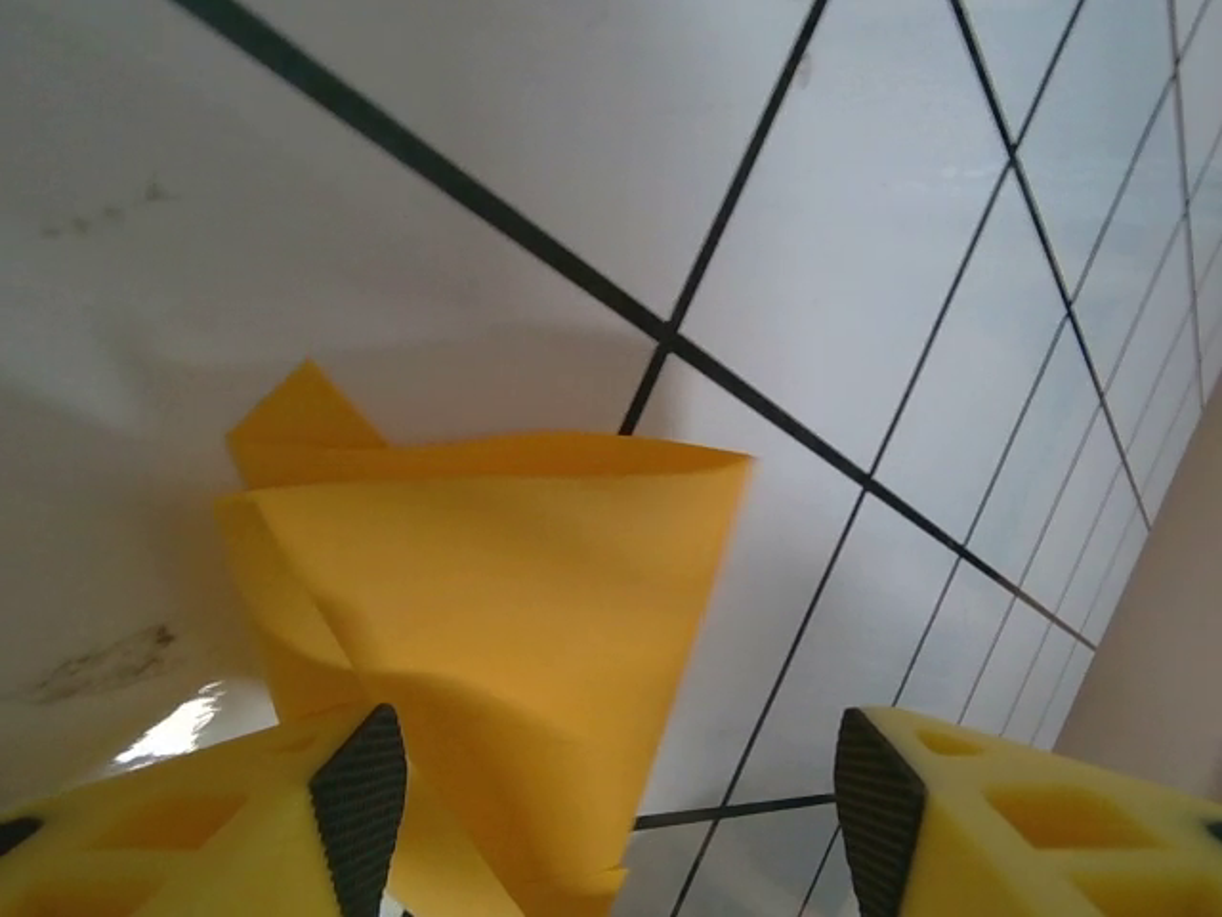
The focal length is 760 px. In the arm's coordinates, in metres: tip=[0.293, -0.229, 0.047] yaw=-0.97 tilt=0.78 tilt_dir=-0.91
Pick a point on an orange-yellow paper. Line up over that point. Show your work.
Orange-yellow paper: pixel (506, 587)
Spot straight below the gripper: (481, 635)
Gap right in the image ~ 0.005 m
Gap up in the image ~ 0.007 m
Image right, in the arm's axes = (cos(yaw), sin(yaw)) = (cos(-0.97), sin(-0.97)) = (0.565, -0.825)
Image up, in the arm's axes = (-sin(yaw), cos(yaw)) = (0.825, 0.565)
Move = gap right * image right + gap up * image up = 0.005 * (0.565, -0.825) + 0.007 * (0.825, 0.565) = (0.009, 0.000) m
Goal = tip + move = (0.293, -0.229) + (0.009, 0.000) = (0.302, -0.229) m
Distance to move = sqrt(0.009**2 + 0.000**2) = 0.009 m
Lined up before the move (within 0.02 m)? 0.009 < 0.02, so yes
